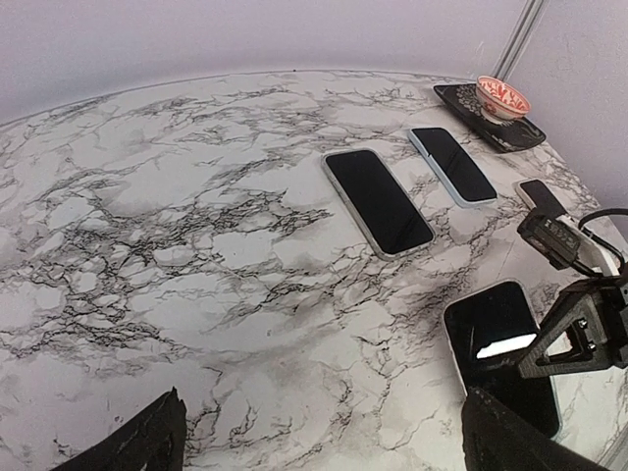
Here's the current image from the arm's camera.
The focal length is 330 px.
depth of the phone at (x=497, y=339)
Answer: ~24.3 cm
depth of the surface at (x=544, y=187)
Answer: ~44.3 cm
depth of the surface at (x=333, y=333)
Answer: ~27.3 cm
depth of the surface at (x=341, y=392)
Answer: ~24.5 cm
